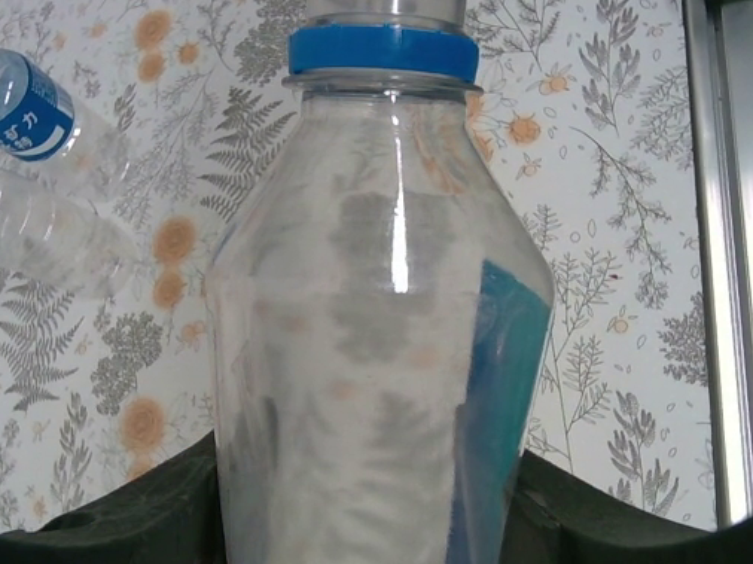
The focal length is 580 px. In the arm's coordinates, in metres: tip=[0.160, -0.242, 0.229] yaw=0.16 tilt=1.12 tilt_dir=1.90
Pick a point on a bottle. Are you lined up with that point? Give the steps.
Bottle: at (366, 429)
Spot straight below the gripper: (365, 413)
Error right in the image ≈ 0.024 m
Error up in the image ≈ -0.009 m
Image right, in the arm's axes = (cos(yaw), sin(yaw)) = (cos(0.16), sin(0.16)) = (0.987, 0.159)
Image up, in the arm's axes = (-sin(yaw), cos(yaw)) = (-0.159, 0.987)
Move = error right × image right + error up × image up = 0.024 × (0.987, 0.159) + (-0.009) × (-0.159, 0.987) = (0.025, -0.005) m
Goal = tip + move = (0.160, -0.242) + (0.025, -0.005) = (0.185, -0.247) m
Distance to move = √(0.025² + (-0.005)²) = 0.025 m
Lined up (within 0.02 m)? 0.025 ≥ 0.02, so no
